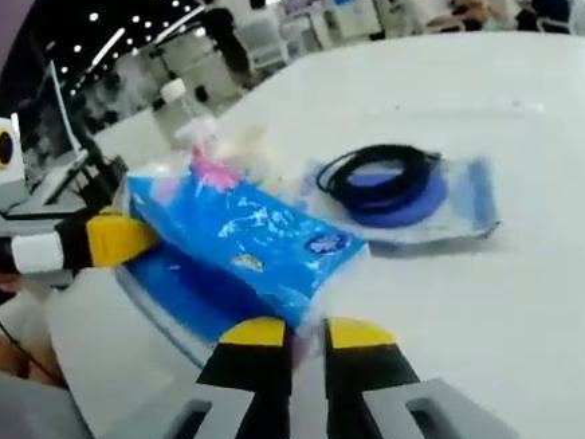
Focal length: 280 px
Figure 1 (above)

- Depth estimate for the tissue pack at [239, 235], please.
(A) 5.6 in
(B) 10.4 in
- A
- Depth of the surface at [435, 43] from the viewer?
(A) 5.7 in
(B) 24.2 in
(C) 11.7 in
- B
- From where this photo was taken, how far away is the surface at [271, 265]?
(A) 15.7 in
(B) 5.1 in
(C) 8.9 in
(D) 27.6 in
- B
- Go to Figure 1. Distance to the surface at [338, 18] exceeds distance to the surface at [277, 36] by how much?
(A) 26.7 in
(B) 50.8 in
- B
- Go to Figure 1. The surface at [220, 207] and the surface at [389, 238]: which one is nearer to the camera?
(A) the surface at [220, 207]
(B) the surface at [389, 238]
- A
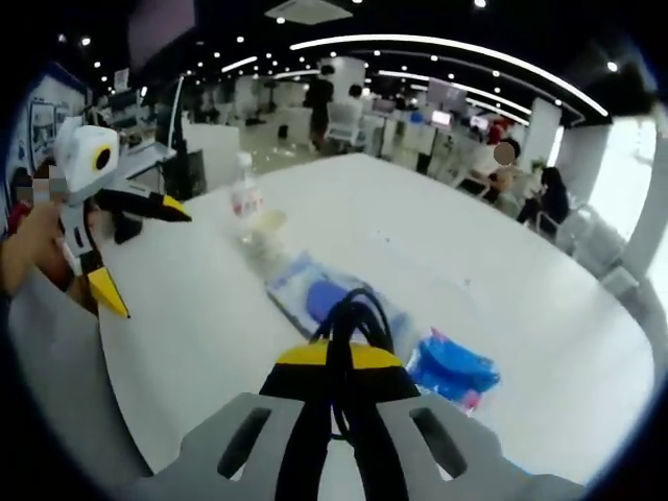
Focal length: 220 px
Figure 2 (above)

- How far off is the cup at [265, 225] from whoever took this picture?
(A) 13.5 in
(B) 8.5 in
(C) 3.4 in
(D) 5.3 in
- A
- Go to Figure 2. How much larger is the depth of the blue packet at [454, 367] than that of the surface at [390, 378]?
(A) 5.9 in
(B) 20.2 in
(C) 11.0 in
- A
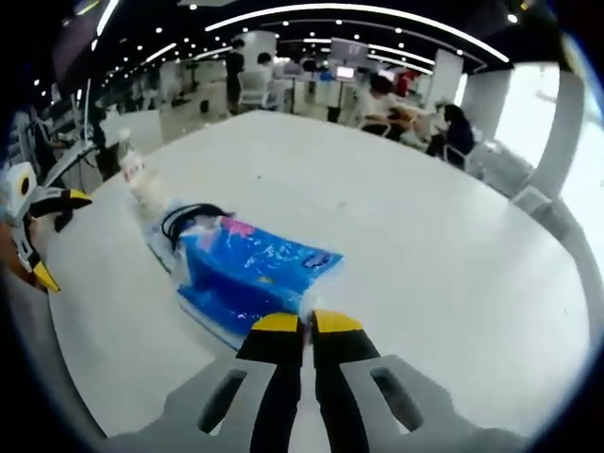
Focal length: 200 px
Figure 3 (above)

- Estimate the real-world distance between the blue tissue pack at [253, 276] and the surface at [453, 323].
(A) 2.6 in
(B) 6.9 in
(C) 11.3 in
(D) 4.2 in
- C
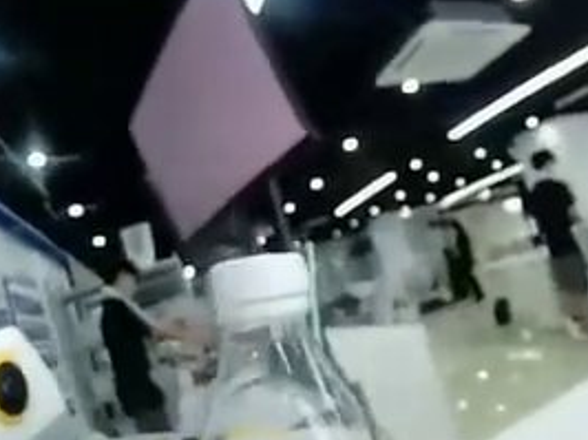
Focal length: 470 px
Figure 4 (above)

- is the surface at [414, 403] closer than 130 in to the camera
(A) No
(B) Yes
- B
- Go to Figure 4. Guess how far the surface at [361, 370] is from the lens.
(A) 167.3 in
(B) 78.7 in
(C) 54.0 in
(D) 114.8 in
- B
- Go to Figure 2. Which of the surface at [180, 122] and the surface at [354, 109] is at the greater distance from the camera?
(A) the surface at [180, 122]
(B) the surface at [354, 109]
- B
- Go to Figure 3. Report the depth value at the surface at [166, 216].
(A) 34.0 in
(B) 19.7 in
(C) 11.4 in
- C
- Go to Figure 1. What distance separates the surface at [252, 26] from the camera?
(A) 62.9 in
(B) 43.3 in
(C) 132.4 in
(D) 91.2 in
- D
